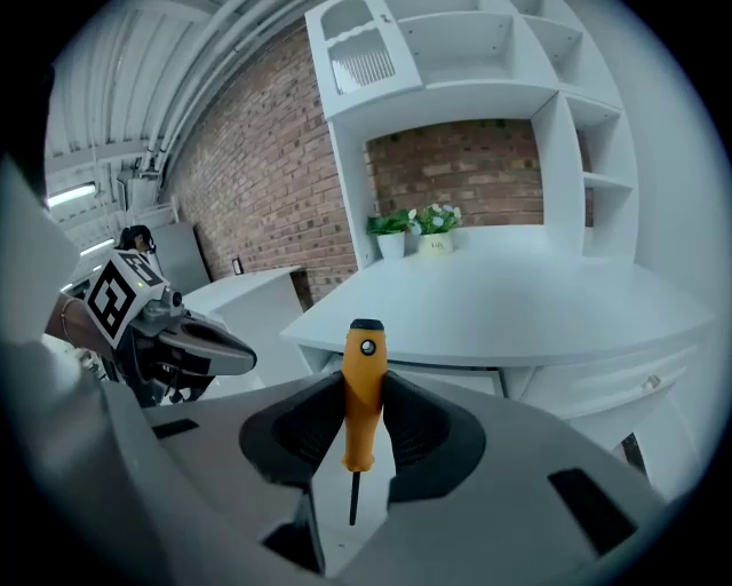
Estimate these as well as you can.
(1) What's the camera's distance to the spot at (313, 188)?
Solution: 32.8 inches.
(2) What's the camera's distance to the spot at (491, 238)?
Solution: 22.4 inches.
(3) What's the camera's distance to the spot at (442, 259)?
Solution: 20.9 inches.
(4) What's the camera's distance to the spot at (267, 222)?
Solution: 41.1 inches.
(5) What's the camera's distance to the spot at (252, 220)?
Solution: 42.8 inches.
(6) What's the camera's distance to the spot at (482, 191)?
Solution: 22.7 inches.
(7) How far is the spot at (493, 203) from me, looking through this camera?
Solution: 22.7 inches.
